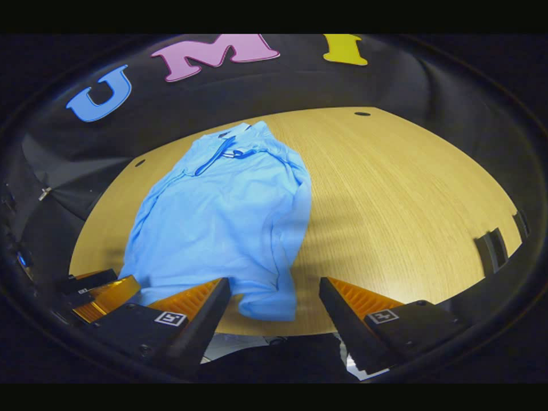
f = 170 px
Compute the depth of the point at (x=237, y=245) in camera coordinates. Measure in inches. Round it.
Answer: Its depth is about 8 inches.
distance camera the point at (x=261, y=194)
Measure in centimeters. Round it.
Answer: It's 26 centimeters away.
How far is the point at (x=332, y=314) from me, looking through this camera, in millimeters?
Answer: Approximately 98 millimeters.
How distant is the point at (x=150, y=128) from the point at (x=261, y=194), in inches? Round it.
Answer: Around 28 inches.
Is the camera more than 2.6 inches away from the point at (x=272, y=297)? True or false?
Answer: true
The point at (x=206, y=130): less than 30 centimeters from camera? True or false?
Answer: false
